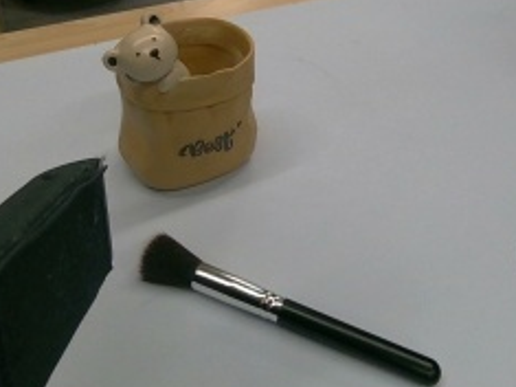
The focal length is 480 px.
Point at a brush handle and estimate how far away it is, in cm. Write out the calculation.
Pixel: (299, 319)
Opposite edges: (279, 310), (441, 378)
Apparent size = √((441 − 279)² + (378 − 310)²) = 176 px
True size ≈ 7.4 cm
Depth = focal length × true size / apparent size = 480 × 7.4 / 176 = 20.2 cm
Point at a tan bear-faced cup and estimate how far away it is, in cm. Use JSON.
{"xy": [185, 141], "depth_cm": 25.9}
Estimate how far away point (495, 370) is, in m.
0.209
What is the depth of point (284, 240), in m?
0.260
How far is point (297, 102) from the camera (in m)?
0.357
